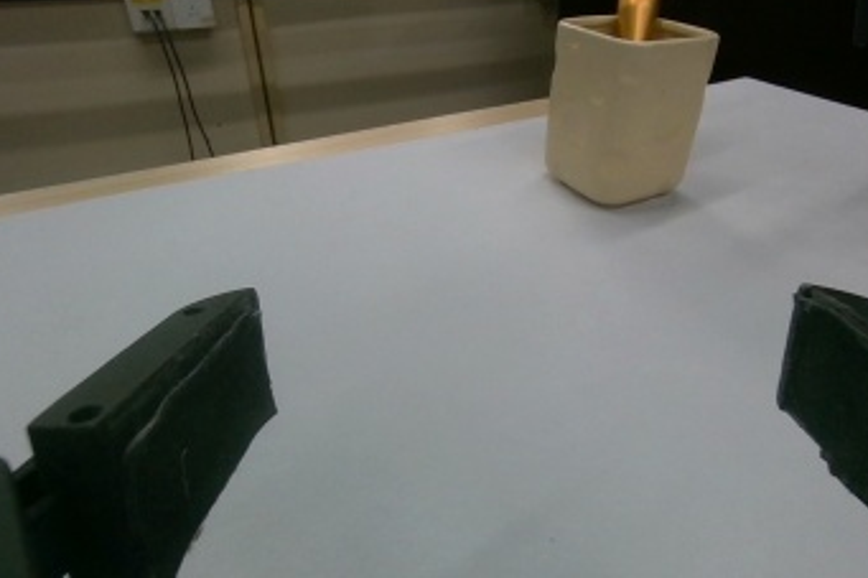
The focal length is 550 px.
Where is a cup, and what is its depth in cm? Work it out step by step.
Pixel: (630, 108)
Endpoints: (618, 204), (637, 42)
Size in pixels = sqrt((637 - 618)**2 + (204 - 42)**2) = 163 px
True size ~ 10.1 cm
Depth = focal length * true size / size in pixels = 550 * 10.1 / 163 = 34.1 cm
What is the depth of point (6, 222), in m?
0.34
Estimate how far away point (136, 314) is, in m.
0.27
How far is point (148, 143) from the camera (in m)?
1.33
